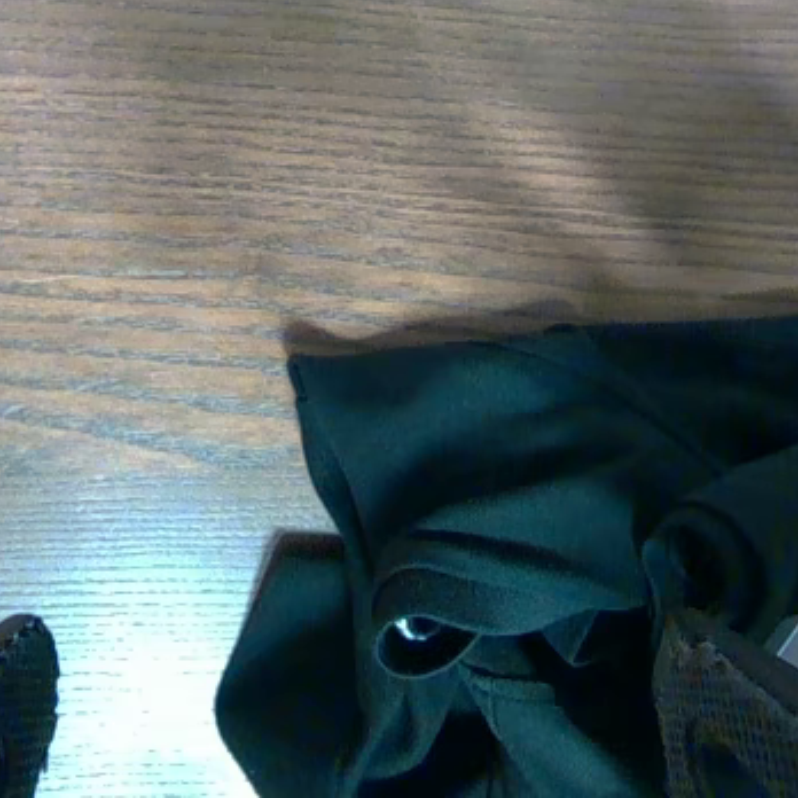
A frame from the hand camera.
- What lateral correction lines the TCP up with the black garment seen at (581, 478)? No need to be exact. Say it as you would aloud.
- right eight centimetres
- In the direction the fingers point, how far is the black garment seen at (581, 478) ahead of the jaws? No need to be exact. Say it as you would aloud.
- fourteen centimetres
